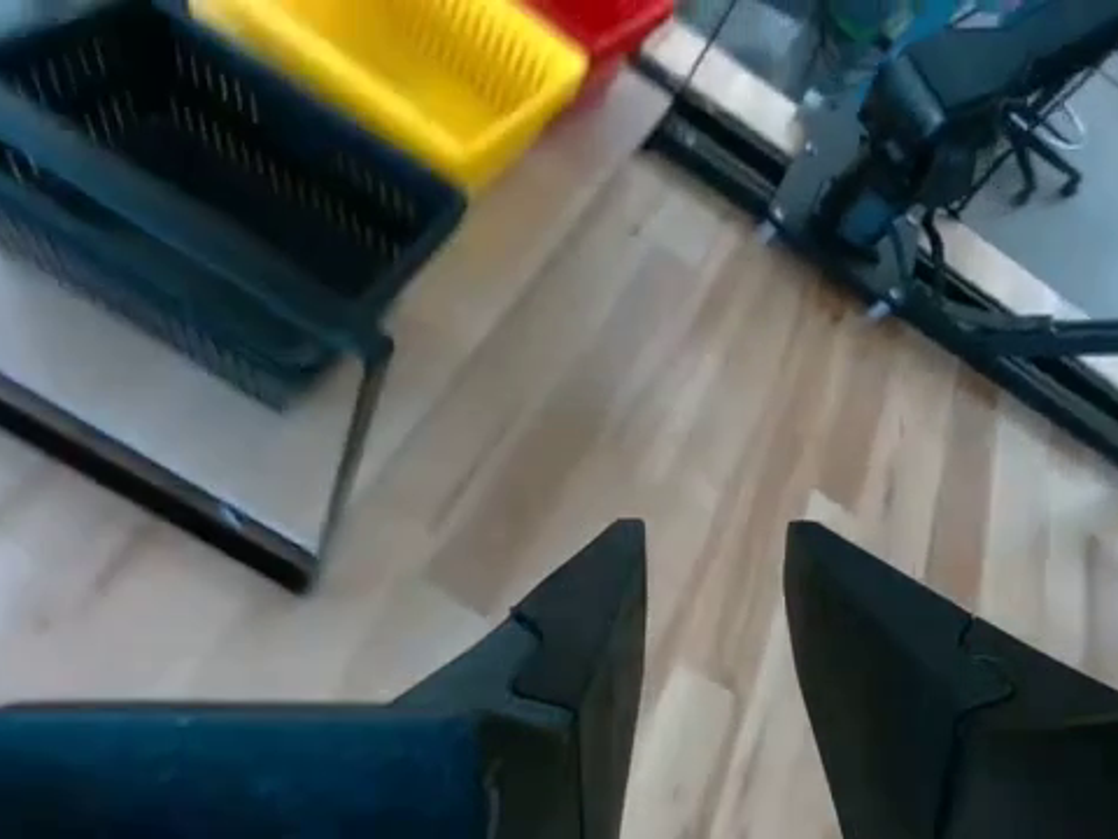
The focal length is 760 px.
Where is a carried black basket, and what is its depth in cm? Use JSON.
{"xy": [175, 136], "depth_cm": 32.3}
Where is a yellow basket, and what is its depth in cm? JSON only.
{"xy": [455, 73], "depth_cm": 39.5}
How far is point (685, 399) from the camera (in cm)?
46.0
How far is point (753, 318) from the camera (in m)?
0.526
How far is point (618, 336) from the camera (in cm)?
46.3
